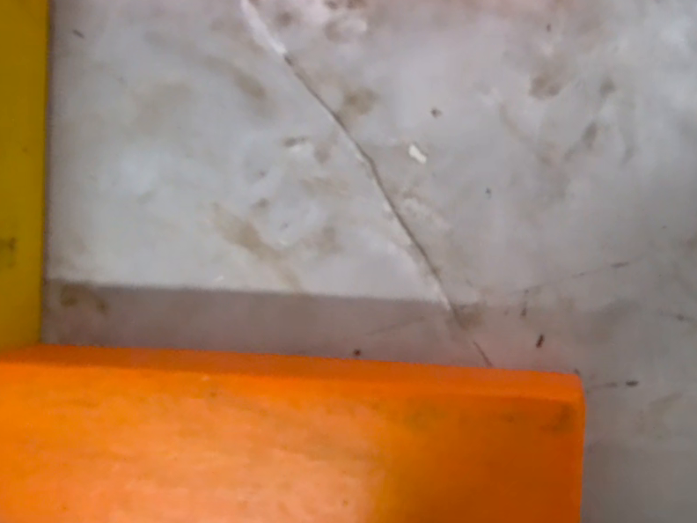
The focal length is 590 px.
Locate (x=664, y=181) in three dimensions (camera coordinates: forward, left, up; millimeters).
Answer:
(82, -48, 12)

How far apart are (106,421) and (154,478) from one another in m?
0.01

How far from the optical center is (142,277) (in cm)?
11.0

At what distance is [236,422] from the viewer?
90mm

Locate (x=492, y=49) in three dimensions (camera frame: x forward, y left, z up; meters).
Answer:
(0.090, -0.022, 0.031)

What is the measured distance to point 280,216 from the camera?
10.2cm

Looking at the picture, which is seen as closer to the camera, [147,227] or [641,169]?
[641,169]

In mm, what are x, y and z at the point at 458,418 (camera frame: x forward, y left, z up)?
(80, -15, -20)

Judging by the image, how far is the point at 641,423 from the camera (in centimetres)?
8.5

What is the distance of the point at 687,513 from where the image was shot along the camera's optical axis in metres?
0.08

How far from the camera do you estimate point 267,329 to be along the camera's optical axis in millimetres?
104

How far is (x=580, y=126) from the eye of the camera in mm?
86

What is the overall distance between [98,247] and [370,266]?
4.5cm

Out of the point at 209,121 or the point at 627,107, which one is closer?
the point at 627,107

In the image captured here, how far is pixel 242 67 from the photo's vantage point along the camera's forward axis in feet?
0.34

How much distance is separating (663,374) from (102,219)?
94 millimetres

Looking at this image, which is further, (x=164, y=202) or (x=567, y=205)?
(x=164, y=202)

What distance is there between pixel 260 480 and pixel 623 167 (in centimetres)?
6.8

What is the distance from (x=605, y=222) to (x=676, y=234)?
0.037 feet

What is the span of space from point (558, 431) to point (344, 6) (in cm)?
6.9

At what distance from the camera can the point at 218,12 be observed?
0.341ft
